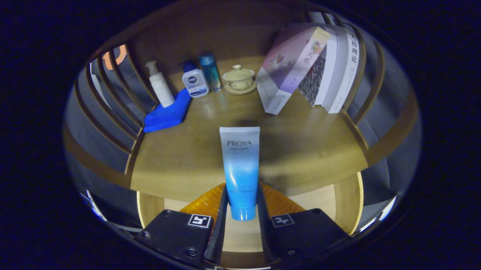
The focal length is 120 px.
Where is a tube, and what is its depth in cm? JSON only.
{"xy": [240, 168], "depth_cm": 11.5}
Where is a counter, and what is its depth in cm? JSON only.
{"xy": [308, 150], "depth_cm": 19.0}
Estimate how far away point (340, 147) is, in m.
0.18
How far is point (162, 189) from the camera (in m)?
0.17
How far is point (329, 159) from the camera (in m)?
0.17
